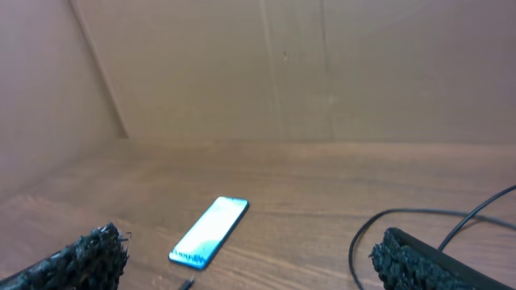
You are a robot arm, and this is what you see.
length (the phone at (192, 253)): 15.5 centimeters
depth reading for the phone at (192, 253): 41.5 centimeters
